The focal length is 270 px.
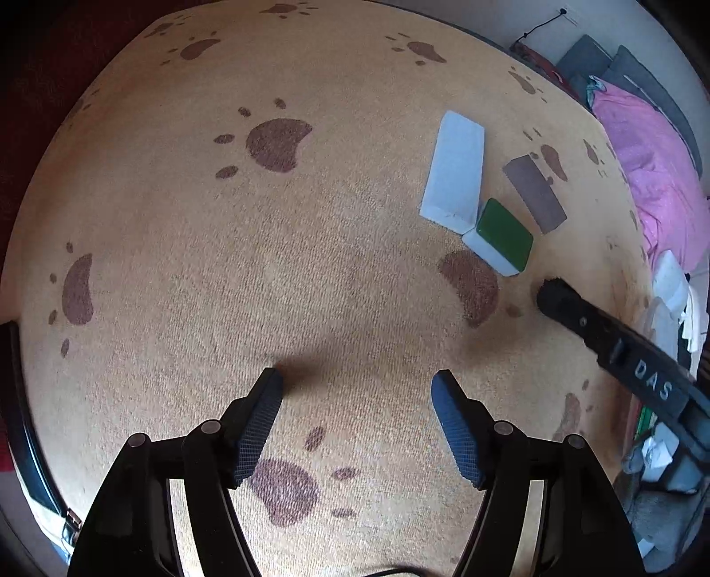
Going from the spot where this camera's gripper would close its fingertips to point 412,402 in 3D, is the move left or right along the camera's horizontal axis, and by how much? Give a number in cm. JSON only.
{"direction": "right", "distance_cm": 2.9}

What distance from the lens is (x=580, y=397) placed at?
0.159 metres

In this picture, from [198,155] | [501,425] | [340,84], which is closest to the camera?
[501,425]

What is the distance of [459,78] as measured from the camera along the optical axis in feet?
0.588

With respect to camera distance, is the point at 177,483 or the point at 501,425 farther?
the point at 177,483

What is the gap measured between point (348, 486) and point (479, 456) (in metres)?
0.087

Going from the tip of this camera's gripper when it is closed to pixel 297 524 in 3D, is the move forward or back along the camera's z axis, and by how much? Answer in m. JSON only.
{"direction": "back", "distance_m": 0.019}

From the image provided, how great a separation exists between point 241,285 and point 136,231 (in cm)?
7.8

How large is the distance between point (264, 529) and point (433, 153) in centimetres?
24.3

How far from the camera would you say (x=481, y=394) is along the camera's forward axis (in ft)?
0.462

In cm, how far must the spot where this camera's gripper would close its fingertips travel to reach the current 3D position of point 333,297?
3.8

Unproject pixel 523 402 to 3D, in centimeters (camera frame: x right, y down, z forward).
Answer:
(11.0, 6.6, 14.6)

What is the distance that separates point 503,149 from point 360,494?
0.259 meters

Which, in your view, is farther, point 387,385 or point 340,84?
point 340,84

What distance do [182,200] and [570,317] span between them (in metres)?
0.243

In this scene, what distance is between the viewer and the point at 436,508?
12.7 centimetres

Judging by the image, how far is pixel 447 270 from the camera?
0.146m

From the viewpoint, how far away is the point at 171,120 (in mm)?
126

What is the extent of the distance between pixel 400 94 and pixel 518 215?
4.92 inches

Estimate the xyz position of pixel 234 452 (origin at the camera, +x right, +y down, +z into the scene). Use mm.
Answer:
(-36, 45, 67)

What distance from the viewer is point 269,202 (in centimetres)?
13.2

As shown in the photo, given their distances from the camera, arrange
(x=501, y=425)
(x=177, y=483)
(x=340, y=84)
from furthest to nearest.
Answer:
(x=340, y=84) > (x=177, y=483) > (x=501, y=425)

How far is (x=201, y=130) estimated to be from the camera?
129mm

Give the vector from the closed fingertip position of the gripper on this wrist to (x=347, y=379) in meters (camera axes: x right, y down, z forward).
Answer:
(-0.004, 0.003, -0.002)

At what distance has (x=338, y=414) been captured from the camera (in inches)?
4.92

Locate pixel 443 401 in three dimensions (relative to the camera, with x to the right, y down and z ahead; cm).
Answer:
(3.5, 4.0, 10.0)

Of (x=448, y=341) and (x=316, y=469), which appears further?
(x=448, y=341)
